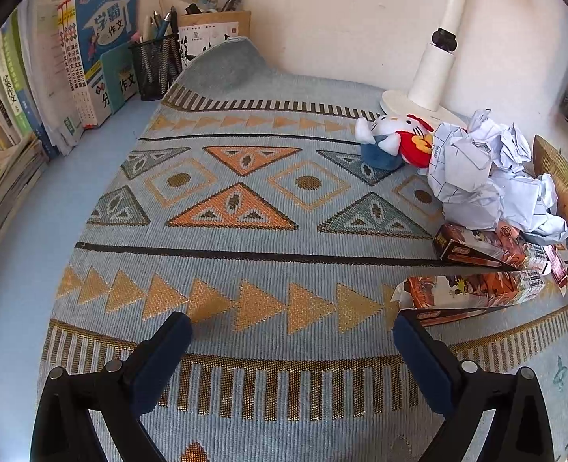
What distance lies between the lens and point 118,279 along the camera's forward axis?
122 millimetres

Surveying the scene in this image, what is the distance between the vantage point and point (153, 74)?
261 mm

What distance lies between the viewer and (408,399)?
0.297 ft

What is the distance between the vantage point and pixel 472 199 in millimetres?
128

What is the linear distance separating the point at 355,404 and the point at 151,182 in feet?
0.672

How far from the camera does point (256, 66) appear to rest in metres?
0.280

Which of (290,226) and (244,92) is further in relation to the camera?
(244,92)

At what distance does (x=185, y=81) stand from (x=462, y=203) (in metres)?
0.302

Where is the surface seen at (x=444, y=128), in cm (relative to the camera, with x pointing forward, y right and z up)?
(13.8, 11.6, 7.7)

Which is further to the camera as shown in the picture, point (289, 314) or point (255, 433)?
point (289, 314)

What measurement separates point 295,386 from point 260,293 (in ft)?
0.170

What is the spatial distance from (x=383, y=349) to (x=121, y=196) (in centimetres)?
21.3

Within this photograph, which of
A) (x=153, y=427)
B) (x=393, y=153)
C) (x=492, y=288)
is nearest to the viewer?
(x=153, y=427)

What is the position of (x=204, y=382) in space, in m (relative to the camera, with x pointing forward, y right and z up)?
(0.095, -0.039, -0.071)

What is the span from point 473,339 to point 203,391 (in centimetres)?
16.1

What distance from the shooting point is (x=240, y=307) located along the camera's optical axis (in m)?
0.120

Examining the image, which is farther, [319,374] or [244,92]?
[244,92]

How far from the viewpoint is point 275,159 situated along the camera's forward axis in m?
0.194

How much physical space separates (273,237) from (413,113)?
0.845 feet

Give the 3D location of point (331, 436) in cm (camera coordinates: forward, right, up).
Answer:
(8.1, 2.1, -9.5)

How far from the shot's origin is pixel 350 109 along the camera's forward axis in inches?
10.55

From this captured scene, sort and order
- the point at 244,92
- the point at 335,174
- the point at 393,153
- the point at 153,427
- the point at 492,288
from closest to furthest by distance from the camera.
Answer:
the point at 153,427
the point at 492,288
the point at 393,153
the point at 335,174
the point at 244,92

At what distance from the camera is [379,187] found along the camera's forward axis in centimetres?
18.2
